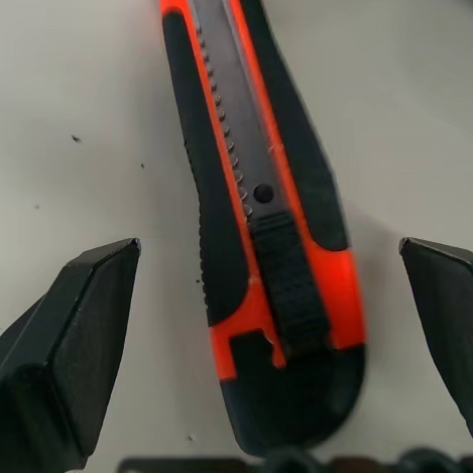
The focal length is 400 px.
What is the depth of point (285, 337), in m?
0.090
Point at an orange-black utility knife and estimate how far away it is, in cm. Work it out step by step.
Location: (283, 306)
Edges: (201, 223), (338, 202)
Size in pixels = sqrt((338 - 201)^2 + (223 - 202)^2) = 139 px
Actual size: about 3.3 cm
Depth = focal length * actual size / size in pixels = 400 * 3.3 / 139 = 9.5 cm
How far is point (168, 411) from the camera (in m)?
0.097
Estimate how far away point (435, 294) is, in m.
0.087
